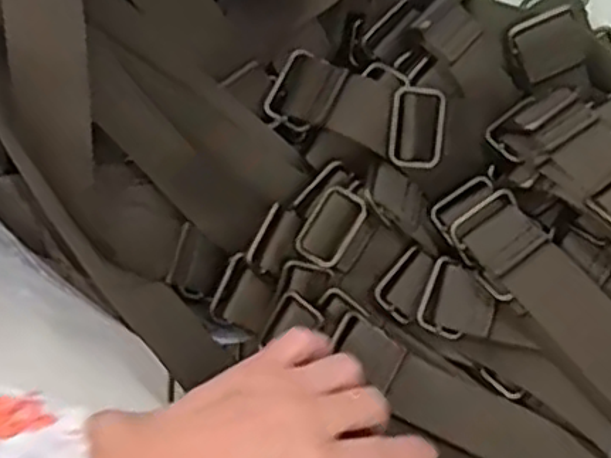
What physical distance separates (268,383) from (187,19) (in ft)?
0.663

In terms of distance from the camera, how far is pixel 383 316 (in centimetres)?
45.9

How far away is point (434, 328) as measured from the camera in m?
0.452

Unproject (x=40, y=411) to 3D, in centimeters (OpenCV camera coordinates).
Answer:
(-11.0, 7.6, 34.1)

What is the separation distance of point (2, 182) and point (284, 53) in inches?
6.60

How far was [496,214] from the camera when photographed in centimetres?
44.6

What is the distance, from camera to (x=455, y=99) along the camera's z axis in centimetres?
45.4

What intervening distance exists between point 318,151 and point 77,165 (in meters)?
0.134

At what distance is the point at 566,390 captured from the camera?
43.0 centimetres

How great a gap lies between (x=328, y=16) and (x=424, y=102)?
77mm

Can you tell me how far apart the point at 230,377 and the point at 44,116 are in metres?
0.160

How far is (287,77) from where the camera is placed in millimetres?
468

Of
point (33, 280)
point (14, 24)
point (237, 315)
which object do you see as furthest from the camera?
point (237, 315)

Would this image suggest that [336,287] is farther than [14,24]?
Yes

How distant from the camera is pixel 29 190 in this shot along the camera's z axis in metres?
0.423

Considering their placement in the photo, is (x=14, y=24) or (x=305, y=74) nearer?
(x=14, y=24)

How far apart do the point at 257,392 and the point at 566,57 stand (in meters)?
0.269

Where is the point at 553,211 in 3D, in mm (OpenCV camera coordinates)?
(144, -10, 462)

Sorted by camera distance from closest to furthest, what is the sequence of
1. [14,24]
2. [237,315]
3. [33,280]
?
[14,24] → [33,280] → [237,315]

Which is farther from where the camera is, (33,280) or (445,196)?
(445,196)

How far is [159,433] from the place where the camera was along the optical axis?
1.143 ft

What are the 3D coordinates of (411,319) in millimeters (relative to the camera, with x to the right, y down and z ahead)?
(61, 52, 462)

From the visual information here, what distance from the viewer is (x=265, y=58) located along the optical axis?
46.3 cm
